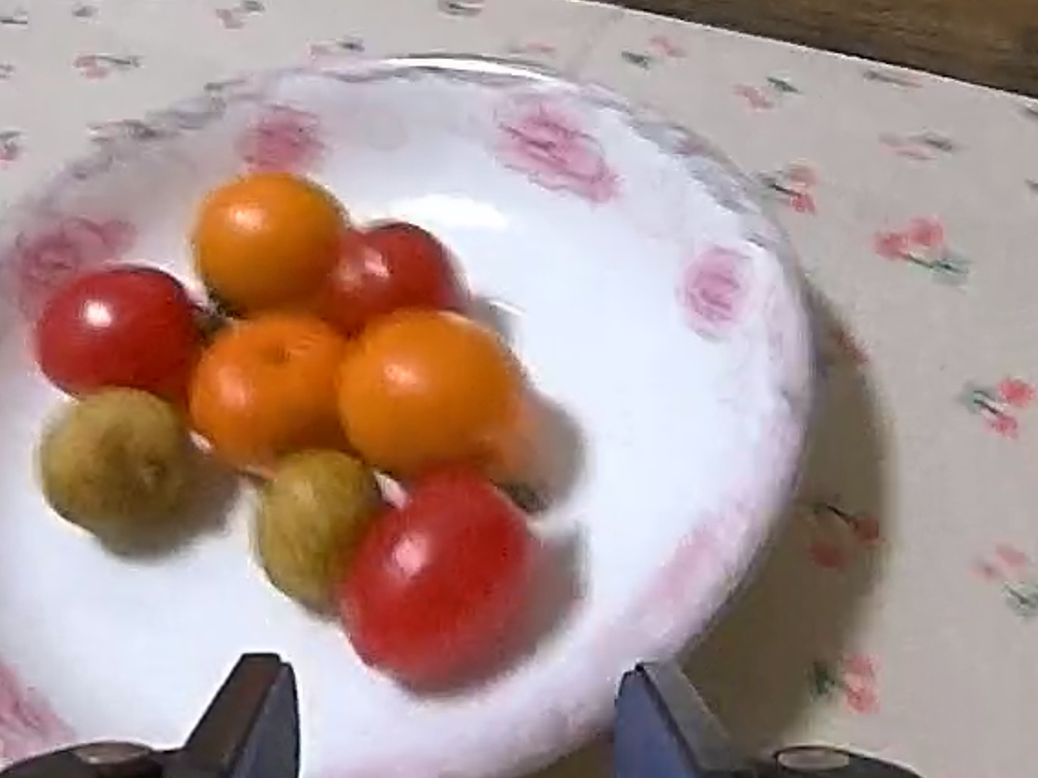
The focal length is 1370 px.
Question: Distance, the orange near column 270, row 237 to the flowered white plate near column 637, row 270?
a. 1.6 in
b. 3.0 in
Answer: b. 3.0 in

Question: How wide is the red tomato near column 433, row 586 from the gripper's point of view?
a. 0.5 in
b. 0.3 in
c. 1.4 in
d. 0.9 in
Answer: c. 1.4 in

Question: Work out how far the red tomato near column 433, row 586 is from the camera's viewpoint.
a. 8.7 in
b. 13.2 in
Answer: a. 8.7 in

